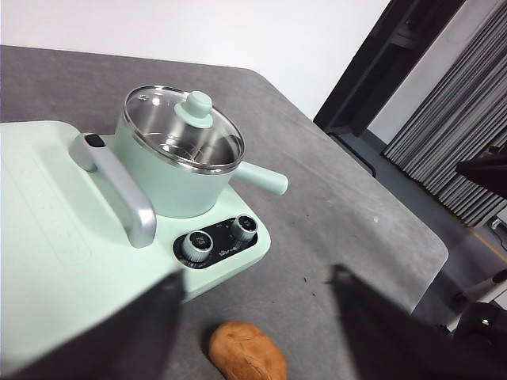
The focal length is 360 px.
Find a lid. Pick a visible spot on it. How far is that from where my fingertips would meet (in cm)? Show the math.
Where the fingertips would meet: at (262, 276), depth ≈ 12.3 cm
Lid: at (178, 124), depth ≈ 43.2 cm
Forward = object depth - fingertip depth = 43.2 - 12.3 = 30.9 cm
Right of the fingertips ≈ -9.8 cm
Down from the fingertips ≈ -10.9 cm
Straight-line distance = sqrt(forward^2 + right^2 + down^2) = sqrt(30.9^2 + (-9.8)^2 + (-10.9)^2) = 34.2 cm
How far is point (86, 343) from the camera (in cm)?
7.7
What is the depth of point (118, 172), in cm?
35.6
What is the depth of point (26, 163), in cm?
36.1
